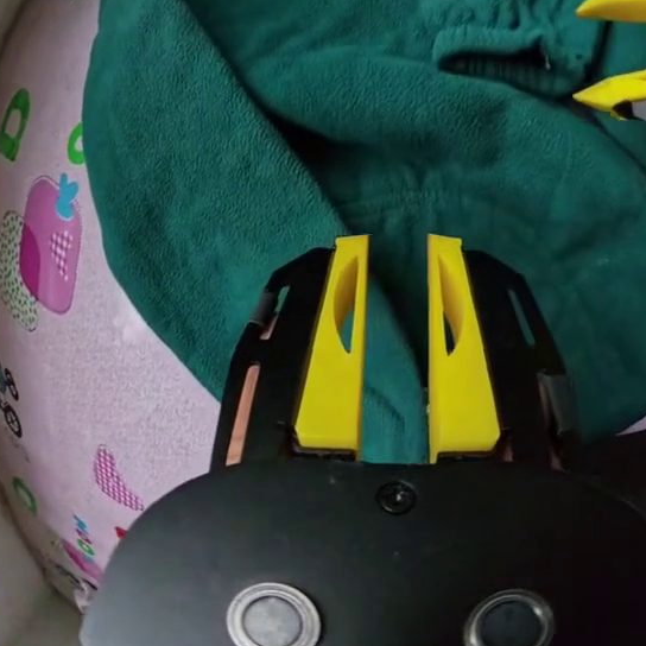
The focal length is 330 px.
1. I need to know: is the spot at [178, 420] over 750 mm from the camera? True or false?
False.
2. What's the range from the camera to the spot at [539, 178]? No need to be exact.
157 mm.
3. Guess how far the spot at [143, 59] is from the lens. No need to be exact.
171 mm.
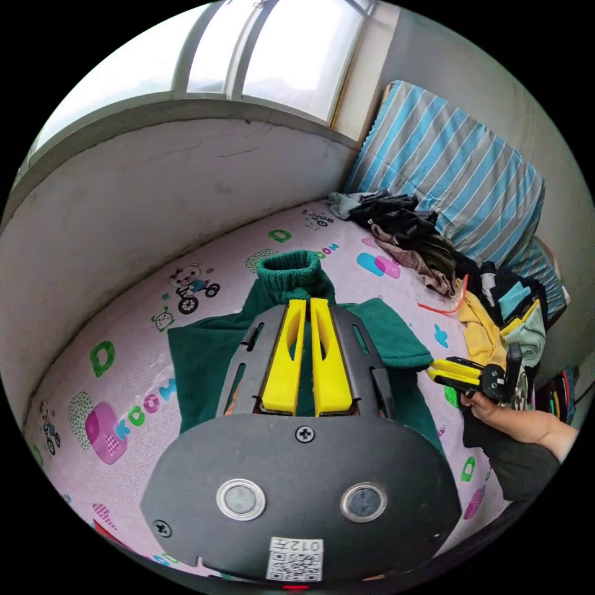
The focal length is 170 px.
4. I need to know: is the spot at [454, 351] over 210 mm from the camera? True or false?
True.
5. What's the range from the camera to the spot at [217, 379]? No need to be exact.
292 mm.
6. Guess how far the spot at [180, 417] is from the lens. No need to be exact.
244 mm.
